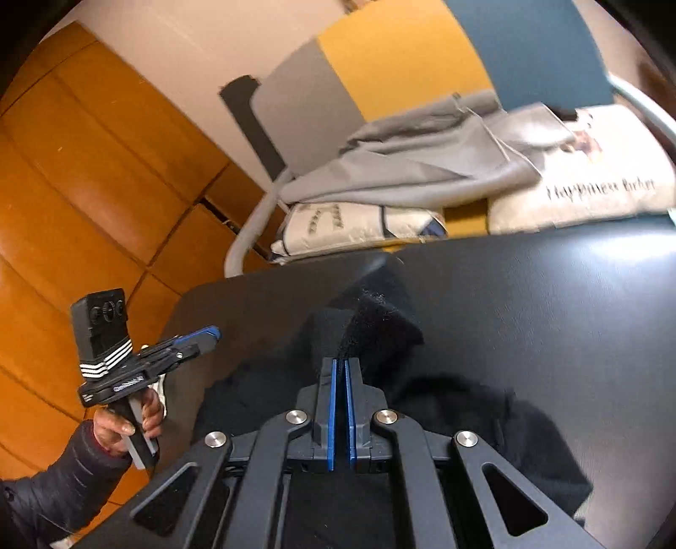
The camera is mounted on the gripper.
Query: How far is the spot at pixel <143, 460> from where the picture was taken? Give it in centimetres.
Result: ~20.0 centimetres
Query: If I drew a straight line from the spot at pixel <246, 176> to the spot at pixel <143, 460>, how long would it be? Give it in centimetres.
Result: ~145.9 centimetres
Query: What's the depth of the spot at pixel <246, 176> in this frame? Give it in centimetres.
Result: ~132.2 centimetres
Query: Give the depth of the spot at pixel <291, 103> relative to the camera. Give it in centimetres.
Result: ~67.4 centimetres
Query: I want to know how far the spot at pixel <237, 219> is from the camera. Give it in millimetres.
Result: ~1252 millimetres
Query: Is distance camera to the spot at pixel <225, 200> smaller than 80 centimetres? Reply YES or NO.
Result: NO
